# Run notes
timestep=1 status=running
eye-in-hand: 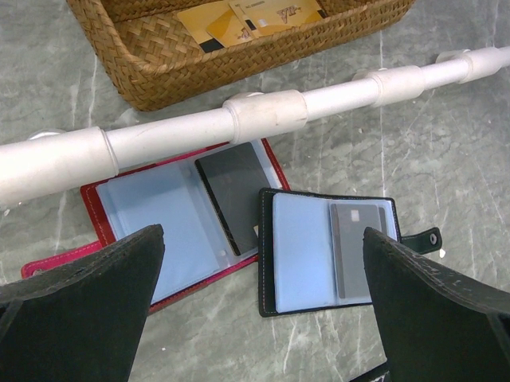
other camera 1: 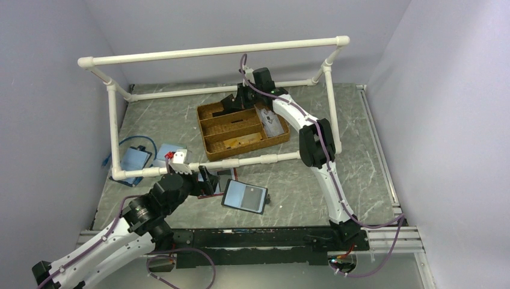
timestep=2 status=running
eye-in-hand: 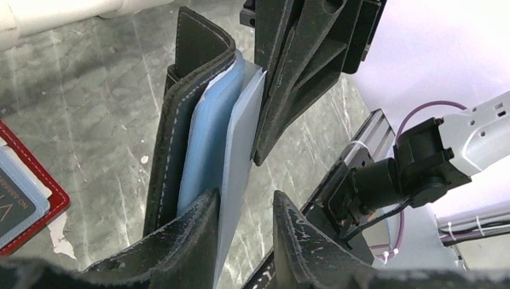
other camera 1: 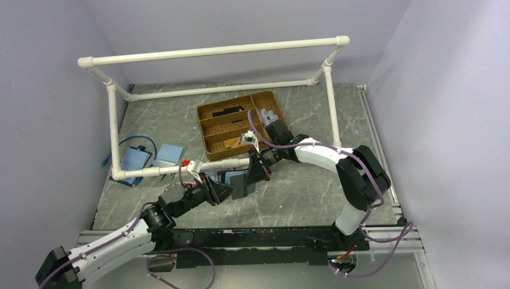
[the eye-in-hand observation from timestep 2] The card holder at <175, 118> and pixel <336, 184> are 15.9 inches apart.
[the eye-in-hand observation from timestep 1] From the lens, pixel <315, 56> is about 14.6 inches away.
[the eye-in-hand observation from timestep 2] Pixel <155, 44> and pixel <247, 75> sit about 8.6 inches from each other.
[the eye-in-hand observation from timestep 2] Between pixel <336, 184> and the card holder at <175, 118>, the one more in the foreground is the card holder at <175, 118>.
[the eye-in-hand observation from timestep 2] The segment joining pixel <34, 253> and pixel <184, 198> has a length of 5.3 inches.
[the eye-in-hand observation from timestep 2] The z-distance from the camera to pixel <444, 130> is 16.7 inches.
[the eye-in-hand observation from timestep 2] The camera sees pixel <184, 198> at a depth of 5.1 inches.
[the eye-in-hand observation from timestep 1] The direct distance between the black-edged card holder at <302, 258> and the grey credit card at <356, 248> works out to 2.3 inches.
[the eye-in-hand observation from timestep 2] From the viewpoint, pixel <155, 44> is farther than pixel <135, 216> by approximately 3.2 inches.
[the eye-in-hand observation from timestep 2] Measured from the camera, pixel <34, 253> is 8.2 inches away.
